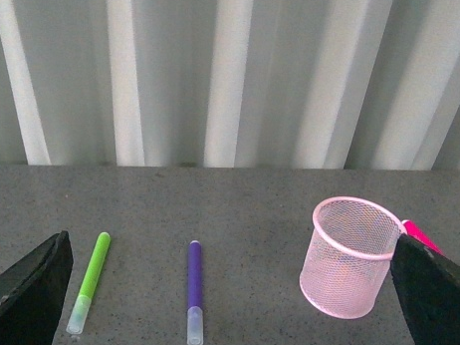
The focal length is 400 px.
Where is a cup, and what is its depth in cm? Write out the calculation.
Pixel: (356, 232)
Endpoints: (321, 310), (367, 201)
Apparent span = sqrt((367 - 321)^2 + (310 - 201)^2) = 118 px
True span ≈ 12.6 cm
Distance = focal length * true span / apparent span = 400 * 12.6 / 118 = 42.7 cm
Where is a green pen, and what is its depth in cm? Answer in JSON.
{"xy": [83, 304], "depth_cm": 40.4}
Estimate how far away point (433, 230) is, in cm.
55.0
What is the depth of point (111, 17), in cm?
53.6
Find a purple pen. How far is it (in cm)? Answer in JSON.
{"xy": [195, 295], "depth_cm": 42.1}
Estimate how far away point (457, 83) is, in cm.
60.4
